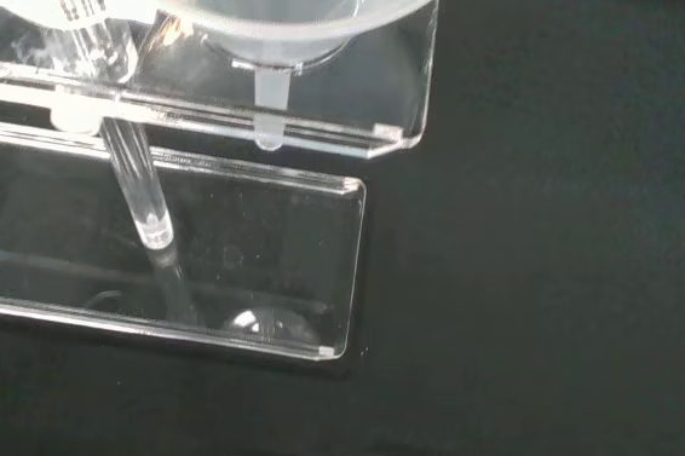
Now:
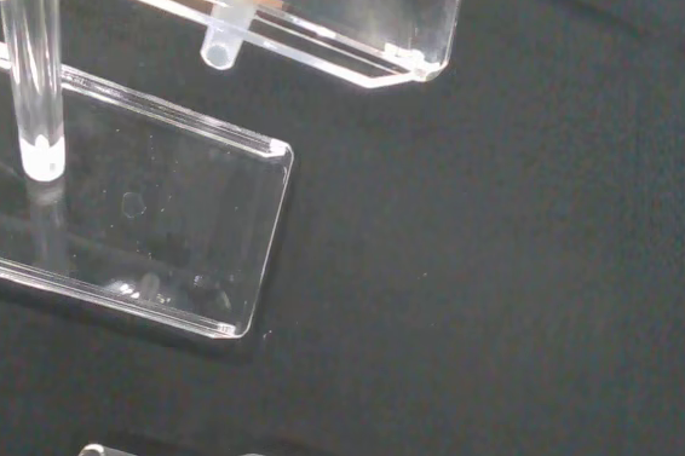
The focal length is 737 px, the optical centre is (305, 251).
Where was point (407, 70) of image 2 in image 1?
[394, 141]
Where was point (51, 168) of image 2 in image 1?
[162, 238]
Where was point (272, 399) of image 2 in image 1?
[376, 408]
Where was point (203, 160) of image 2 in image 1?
[288, 206]
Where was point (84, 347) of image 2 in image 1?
[210, 382]
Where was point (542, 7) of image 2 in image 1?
[590, 2]
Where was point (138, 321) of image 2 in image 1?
[251, 354]
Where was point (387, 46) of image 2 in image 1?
[377, 126]
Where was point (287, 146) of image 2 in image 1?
[359, 181]
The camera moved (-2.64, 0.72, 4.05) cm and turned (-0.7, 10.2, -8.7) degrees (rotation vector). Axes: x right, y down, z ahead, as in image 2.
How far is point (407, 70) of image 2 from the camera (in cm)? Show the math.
Same point in image 1: (394, 141)
Lens distortion: small
With the camera's turn undone = (394, 141) rotated by (0.7, -10.2, 8.7) degrees = (279, 137)
Disparity in x = 279 - 407 = -128 px
Pixels from centre = 279 - 305 = -26 px
Depth = (focal length * move right - pixels from centre * move ahead) / disparity = (737 * (-2.64) - (-26) * 4.05) / (-128) = (-1945.68 - (-105.3)) / (-128) = -1840.38 / (-128) = 14.4 cm
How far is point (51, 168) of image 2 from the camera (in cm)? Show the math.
Same point in image 1: (162, 238)
Lens distortion: small
With the camera's turn undone = (162, 238) rotated by (0.7, -10.2, 8.7) degrees = (24, 195)
Disparity in x = 24 - 51 = -27 px
Pixels from centre = 24 - 305 = -281 px
Depth = (focal length * move right - pixels from centre * move ahead) / disparity = (737 * (-2.64) - (-281) * 4.05) / (-27) = (-1945.68 - (-1138.05)) / (-27) = -807.63 / (-27) = 29.9 cm
